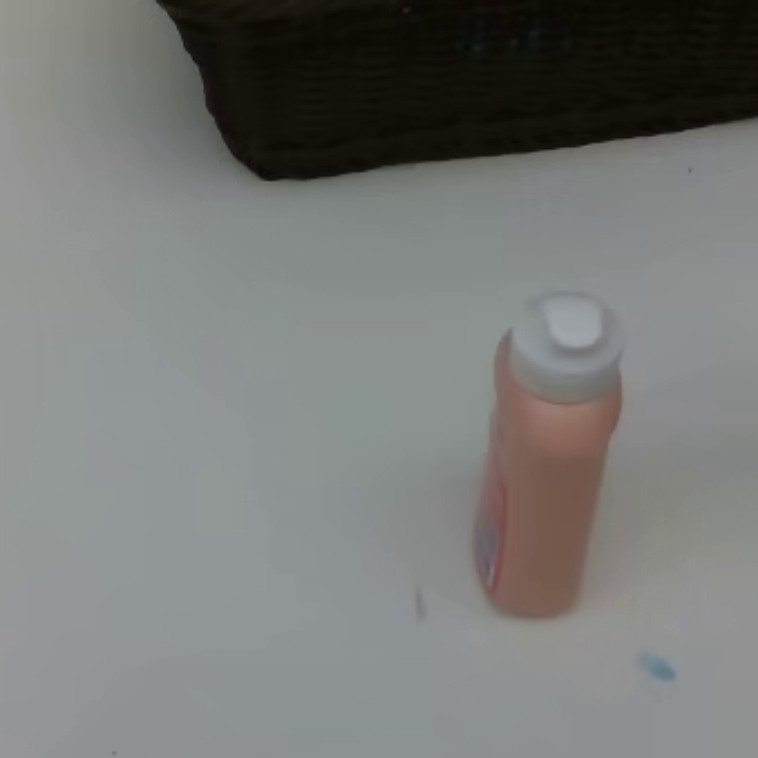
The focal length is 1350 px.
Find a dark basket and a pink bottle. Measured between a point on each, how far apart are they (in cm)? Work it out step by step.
Dark basket: pixel (564, 27), depth ≈ 51.3 cm
Pink bottle: pixel (560, 363), depth ≈ 34.1 cm
Gap in the image plane ≈ 14.2 cm
Depth gap = 51.3 − 34.1 = 17.2 cm
Total distance = √(gap in the image plane² + depth gap²) = √(14.2² + 17.2²) = 22.3 cm
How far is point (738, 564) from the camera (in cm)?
43.2
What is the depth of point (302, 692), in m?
0.408
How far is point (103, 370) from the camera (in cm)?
50.1
